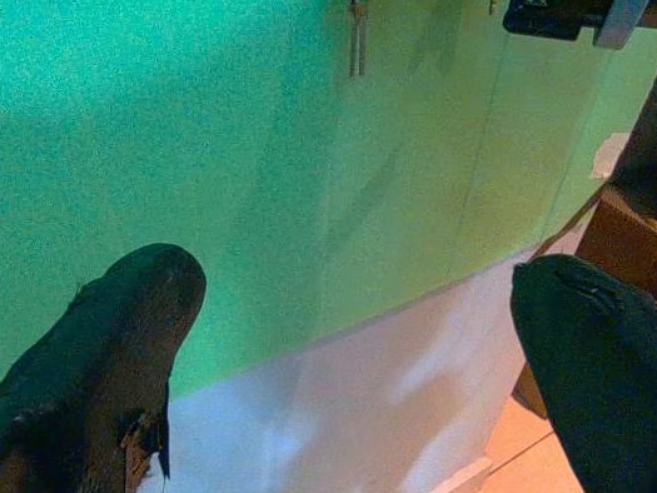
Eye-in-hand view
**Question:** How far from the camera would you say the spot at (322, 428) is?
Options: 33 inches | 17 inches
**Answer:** 17 inches

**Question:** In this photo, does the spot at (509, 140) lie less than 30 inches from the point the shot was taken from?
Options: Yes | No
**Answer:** Yes

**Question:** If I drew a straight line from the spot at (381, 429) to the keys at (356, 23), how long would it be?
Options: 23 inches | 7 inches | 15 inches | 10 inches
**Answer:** 15 inches

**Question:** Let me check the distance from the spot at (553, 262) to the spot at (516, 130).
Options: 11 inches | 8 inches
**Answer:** 11 inches

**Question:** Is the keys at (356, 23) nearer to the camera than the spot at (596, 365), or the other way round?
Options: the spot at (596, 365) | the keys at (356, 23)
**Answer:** the spot at (596, 365)

